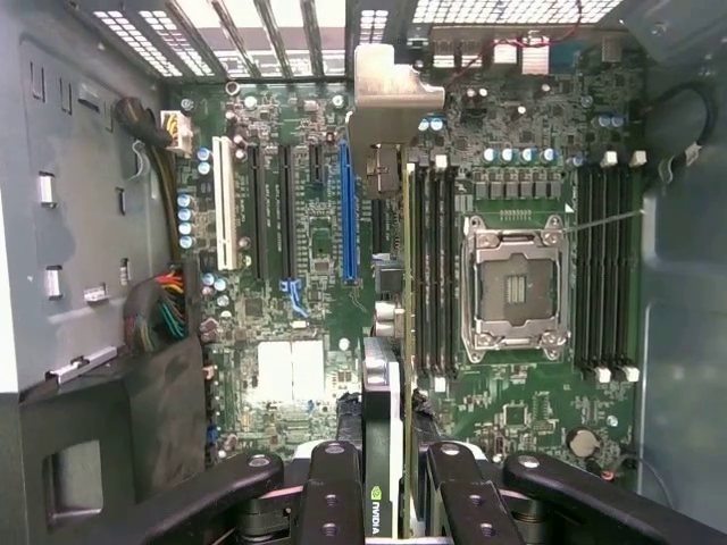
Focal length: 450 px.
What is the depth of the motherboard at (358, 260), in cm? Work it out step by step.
Actual size: about 30.6 cm
Edge pixels: (199, 260), (637, 260)
Size in pixels = 637 - 199 = 438 px
Distance = focal length * actual size / size in pixels = 450 * 30.6 / 438 = 31.4 cm
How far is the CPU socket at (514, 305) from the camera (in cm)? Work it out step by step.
Actual size: about 8.3 cm
Edge pixels: (513, 229), (515, 348)
Size in pixels = sqrt((515 - 513)^2 + (348 - 229)^2) = 119 px
Distance = focal length * actual size / size in pixels = 450 * 8.3 / 119 = 31.4 cm
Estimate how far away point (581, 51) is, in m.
0.295
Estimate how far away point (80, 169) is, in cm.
20.6
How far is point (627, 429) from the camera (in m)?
0.328
